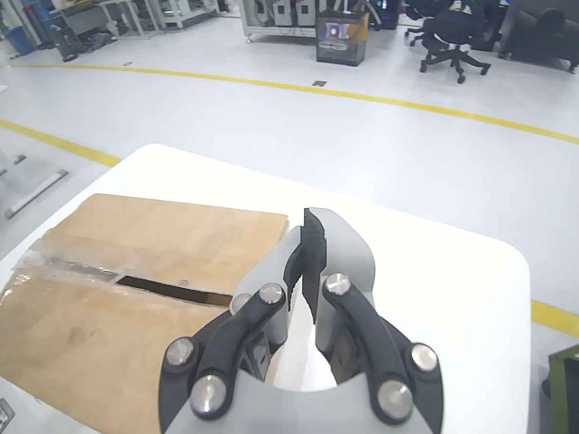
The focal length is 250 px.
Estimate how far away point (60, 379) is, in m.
0.204
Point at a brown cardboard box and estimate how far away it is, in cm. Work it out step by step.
Location: (84, 342)
Edge pixels: (56, 407), (179, 203)
Size in the image = √((179 − 56)² + (407 − 203)²) = 238 px
Physical size ≈ 23.6 cm
Distance from the camera = focal length × physical size ÷ size in the image = 250 × 23.6 ÷ 238 = 24.8 cm
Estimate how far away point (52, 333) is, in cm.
23.4
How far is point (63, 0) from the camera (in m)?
3.351
